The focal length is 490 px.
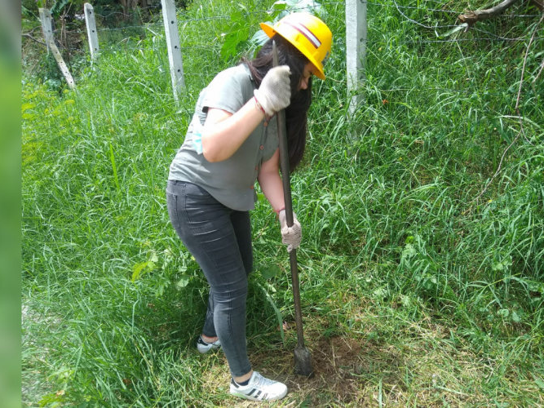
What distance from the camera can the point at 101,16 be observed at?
13690mm

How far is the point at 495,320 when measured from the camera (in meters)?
2.78

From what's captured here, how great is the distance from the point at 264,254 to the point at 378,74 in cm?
174

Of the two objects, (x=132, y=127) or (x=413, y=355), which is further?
(x=132, y=127)

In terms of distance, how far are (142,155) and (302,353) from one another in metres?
2.31

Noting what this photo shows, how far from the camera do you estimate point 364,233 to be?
3.38 m

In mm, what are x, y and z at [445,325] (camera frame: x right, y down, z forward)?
(1045, 729, 2889)

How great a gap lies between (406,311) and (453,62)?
2.09 meters

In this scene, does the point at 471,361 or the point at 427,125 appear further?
the point at 427,125

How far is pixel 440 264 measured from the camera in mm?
3048

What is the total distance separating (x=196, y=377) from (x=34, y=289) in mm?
1368

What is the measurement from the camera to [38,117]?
5123mm

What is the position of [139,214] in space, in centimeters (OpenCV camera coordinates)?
(-93, 7, 348)

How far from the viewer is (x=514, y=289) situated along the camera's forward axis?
2.86m

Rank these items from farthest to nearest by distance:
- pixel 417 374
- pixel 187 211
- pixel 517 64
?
pixel 517 64, pixel 417 374, pixel 187 211

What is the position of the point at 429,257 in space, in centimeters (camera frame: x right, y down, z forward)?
(100, 34, 305)

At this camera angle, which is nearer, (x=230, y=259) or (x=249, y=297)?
(x=230, y=259)

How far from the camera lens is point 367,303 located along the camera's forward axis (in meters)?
3.08

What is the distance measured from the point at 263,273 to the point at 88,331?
3.27ft

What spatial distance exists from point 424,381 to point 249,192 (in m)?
1.39

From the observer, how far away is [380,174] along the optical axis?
3548 millimetres

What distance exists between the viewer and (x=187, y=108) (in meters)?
4.60

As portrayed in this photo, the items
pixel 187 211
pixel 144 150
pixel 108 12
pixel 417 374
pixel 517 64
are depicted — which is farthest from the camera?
pixel 108 12
